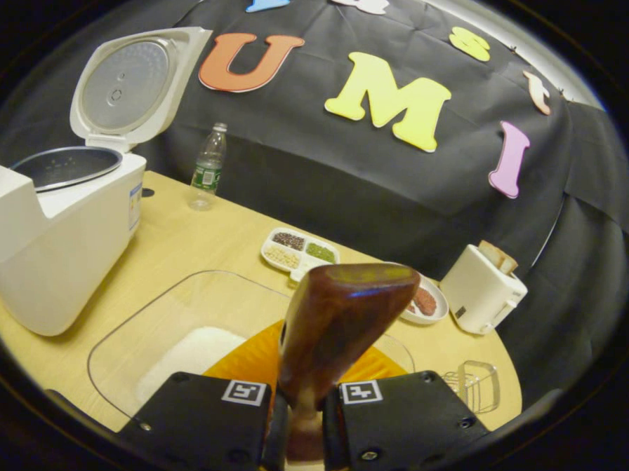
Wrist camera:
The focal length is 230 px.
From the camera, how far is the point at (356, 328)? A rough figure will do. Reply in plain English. 5 cm or so.
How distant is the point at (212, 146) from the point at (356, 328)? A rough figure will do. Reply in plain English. They're about 47 cm apart.
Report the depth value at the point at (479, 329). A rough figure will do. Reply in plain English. Its depth is about 35 cm.
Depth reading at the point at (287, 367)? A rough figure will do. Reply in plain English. About 7 cm from the camera.
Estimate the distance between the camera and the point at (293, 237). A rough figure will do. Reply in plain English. Around 50 cm.
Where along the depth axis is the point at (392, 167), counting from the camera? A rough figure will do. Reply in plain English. 59 cm.
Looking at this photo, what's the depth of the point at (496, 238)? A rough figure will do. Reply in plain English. Roughly 64 cm from the viewpoint.
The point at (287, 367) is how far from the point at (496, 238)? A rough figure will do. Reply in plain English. Around 90 cm.
